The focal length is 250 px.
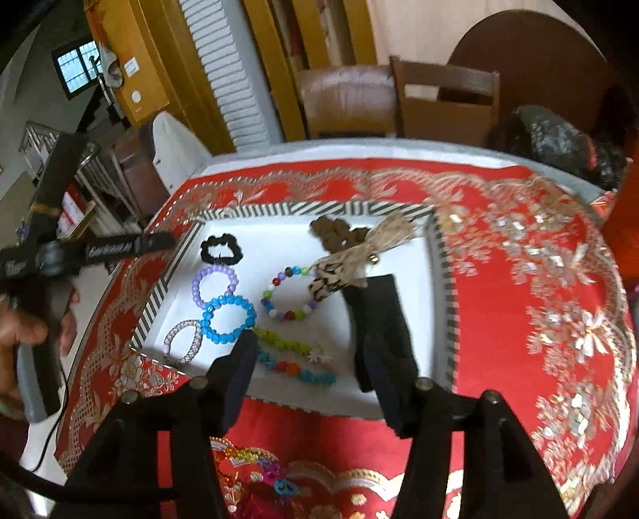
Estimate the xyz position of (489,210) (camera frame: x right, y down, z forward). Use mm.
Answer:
(266, -92, 280)

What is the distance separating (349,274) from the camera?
0.751 feet

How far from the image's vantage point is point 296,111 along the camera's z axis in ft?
2.811

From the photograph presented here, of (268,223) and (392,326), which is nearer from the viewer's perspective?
(392,326)

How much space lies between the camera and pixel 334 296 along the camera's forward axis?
9.91 inches

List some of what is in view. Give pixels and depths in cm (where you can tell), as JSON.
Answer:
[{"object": "blue bracelet", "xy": [228, 319]}, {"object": "colourful bead strand", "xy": [295, 359]}, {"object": "multicolour bead bracelet", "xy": [289, 293]}, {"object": "leopard bow", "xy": [355, 248], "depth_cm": 24.0}, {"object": "black band", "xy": [380, 319]}, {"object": "purple bead bracelet", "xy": [214, 284]}]

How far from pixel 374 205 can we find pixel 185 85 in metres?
1.077

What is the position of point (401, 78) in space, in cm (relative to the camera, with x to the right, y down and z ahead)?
(29.3, -61.5, 54.8)

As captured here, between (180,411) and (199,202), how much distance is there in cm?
45.9

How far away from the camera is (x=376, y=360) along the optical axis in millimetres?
96

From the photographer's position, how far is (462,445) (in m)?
0.138

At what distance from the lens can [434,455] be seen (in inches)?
1.76

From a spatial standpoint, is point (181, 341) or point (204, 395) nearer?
point (204, 395)

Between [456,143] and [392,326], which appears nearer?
[392,326]

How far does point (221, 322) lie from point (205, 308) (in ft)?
0.098

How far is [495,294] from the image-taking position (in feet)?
0.691

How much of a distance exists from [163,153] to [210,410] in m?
1.001

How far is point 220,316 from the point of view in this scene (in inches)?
10.46
